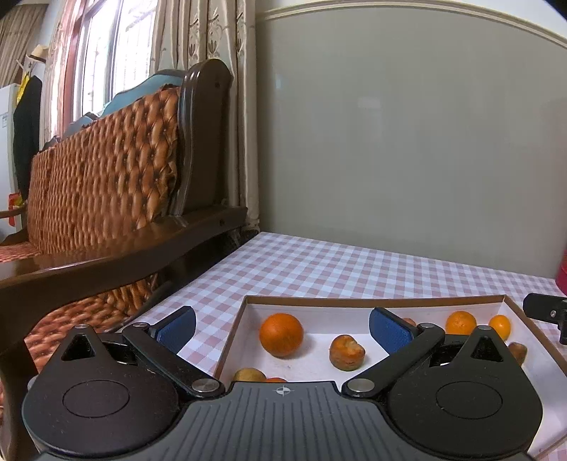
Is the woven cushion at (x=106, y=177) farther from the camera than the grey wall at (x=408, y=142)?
Yes.

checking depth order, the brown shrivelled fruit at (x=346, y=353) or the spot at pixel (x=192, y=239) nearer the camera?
The brown shrivelled fruit at (x=346, y=353) is the nearer one.

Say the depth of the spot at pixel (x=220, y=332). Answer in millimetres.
I'd estimate 282 mm.

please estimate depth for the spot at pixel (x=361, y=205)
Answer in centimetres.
Estimated at 53.7 cm.

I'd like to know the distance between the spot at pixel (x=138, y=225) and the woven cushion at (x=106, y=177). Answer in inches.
Looks like 8.4 in.

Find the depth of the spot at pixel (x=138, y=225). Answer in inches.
Estimated at 19.2 in.

